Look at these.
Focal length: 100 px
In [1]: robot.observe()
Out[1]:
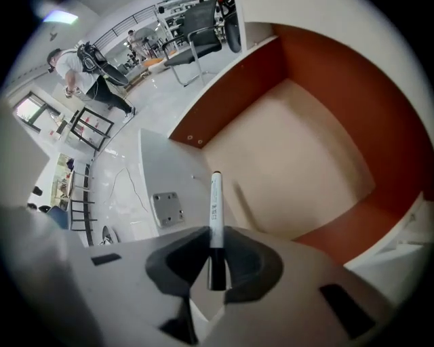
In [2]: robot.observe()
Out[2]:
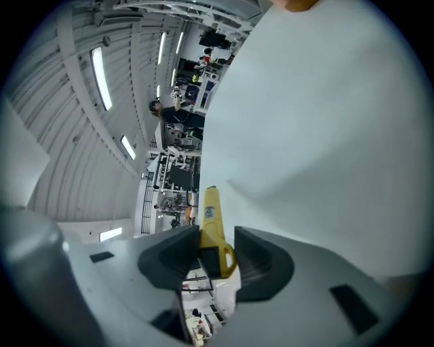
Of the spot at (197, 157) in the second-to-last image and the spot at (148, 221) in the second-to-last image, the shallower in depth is the spot at (197, 157) in the second-to-last image.
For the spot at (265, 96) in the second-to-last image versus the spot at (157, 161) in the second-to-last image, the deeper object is the spot at (265, 96) in the second-to-last image.
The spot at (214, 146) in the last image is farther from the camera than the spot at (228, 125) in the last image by 8.8 centimetres.
